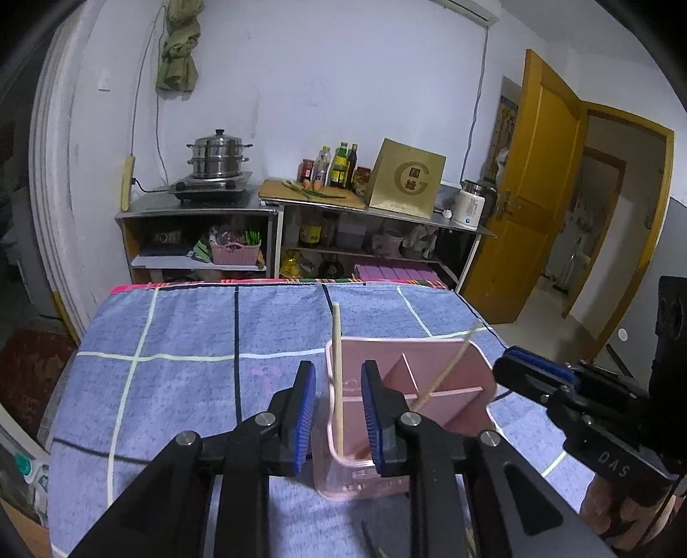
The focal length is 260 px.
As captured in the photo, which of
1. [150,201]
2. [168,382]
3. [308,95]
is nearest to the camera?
[168,382]

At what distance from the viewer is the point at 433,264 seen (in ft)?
5.36

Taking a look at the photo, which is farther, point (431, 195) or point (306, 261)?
point (306, 261)

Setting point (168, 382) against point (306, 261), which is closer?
point (168, 382)

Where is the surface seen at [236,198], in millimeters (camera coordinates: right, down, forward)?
(-437, -428, 994)

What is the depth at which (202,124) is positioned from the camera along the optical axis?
1037 millimetres

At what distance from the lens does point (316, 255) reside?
153.4 centimetres

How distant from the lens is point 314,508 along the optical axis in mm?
196

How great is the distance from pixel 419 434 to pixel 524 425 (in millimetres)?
378

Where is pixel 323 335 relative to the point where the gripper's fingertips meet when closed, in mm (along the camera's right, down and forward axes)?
(-25, 20, 278)

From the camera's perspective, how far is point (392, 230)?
1538 mm

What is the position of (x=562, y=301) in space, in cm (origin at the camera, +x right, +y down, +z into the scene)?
(302.4, 0.9, 265.1)

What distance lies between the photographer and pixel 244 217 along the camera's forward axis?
103.2 centimetres

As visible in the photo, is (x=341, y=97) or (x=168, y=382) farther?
(x=341, y=97)

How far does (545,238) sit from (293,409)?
2.07 metres

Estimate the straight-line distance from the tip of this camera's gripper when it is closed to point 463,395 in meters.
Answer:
0.14

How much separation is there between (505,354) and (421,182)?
3.485ft

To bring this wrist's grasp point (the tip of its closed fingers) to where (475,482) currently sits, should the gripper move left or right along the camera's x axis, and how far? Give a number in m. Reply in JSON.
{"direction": "right", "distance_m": 0.037}

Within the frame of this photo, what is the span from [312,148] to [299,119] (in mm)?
185

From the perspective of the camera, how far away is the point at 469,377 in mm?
226

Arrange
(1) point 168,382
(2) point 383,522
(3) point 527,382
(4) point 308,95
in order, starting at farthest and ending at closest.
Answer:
(4) point 308,95, (1) point 168,382, (2) point 383,522, (3) point 527,382

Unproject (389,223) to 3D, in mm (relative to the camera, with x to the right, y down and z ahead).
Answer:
(292, -458, 1516)

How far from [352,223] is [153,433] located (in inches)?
53.53

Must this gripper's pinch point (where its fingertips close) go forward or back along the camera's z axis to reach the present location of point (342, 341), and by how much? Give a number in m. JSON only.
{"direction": "forward", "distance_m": 0.081}

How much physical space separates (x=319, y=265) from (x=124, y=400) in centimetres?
140.3

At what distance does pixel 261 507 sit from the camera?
46 mm

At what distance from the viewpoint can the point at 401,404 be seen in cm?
8.6
